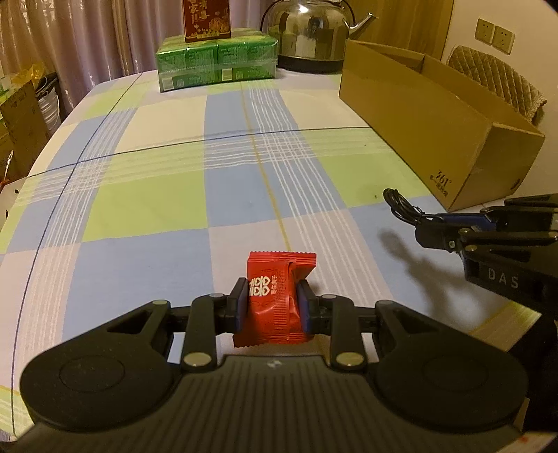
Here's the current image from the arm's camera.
The spot at [85, 267] — depth? -> 8.0 inches
Tell me the distance from the camera to the red sachet @ [277, 296]. -> 5.4 inches
Estimate how far the worktop @ [157, 209] lies from the spot at [151, 39] in the physical scene. -> 55.7 inches
If I'm looking through this camera, how far away is the spot at [444, 176]? -> 10.4 inches
between the spot at [406, 36] and the worktop @ [157, 209] which is further from camera -> The spot at [406, 36]
Estimate depth: the spot at [151, 39]. -> 42.2 inches
Where along the depth axis is the spot at [238, 22], counting from the camera? -> 45.1 inches
